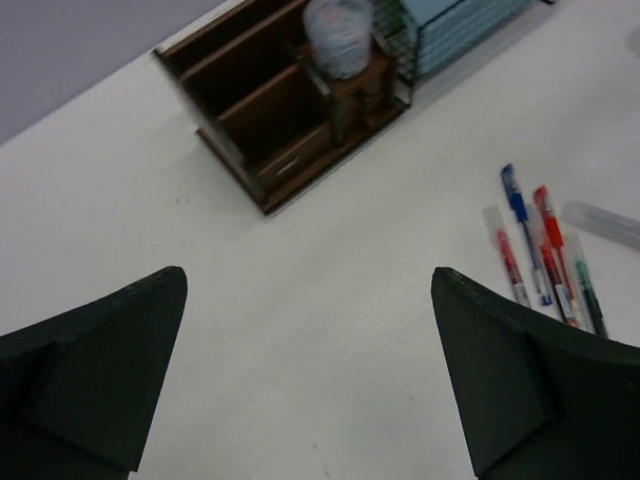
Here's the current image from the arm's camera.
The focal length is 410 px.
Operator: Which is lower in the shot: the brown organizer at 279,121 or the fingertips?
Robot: the fingertips
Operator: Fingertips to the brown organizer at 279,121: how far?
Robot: 0.300 meters
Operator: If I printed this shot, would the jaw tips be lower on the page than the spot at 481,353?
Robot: no
